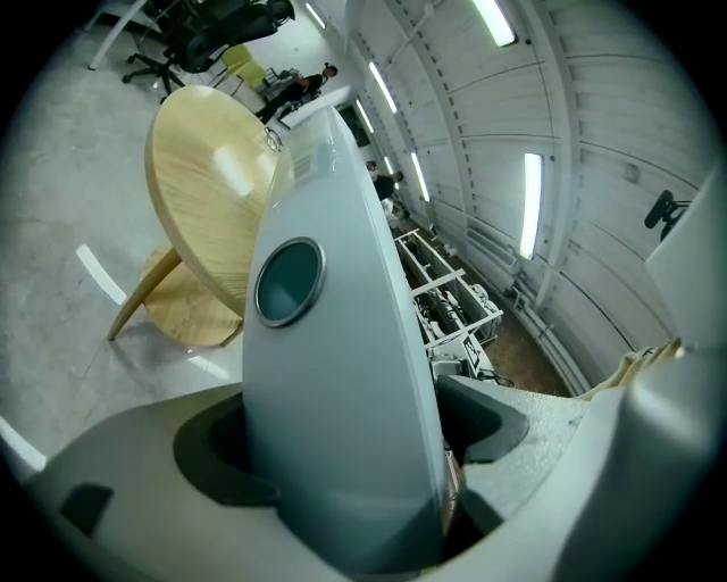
Judging by eye, point (506, 284) is 2.33 m from the camera.
distance from point (432, 141) to point (506, 284) is roughly 3.18 m
Comparing how far point (464, 166) and point (436, 147) are from the camera, the nearer is point (464, 166).
Seen from the camera, point (432, 141) lies at a depth of 2.74 m.
Point (420, 309) sits 2.44 m from the camera.
Point (476, 149) appears at a camera distance of 1.86 m.
